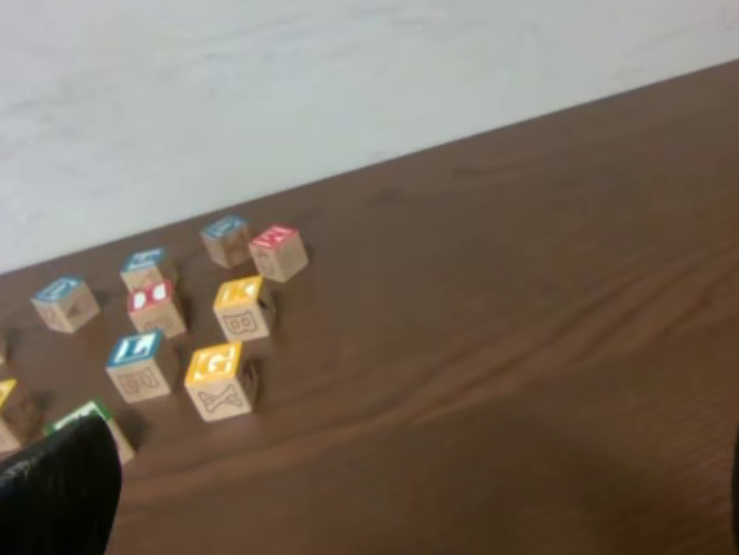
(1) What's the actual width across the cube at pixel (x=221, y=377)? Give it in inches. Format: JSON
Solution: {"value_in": 1.5}
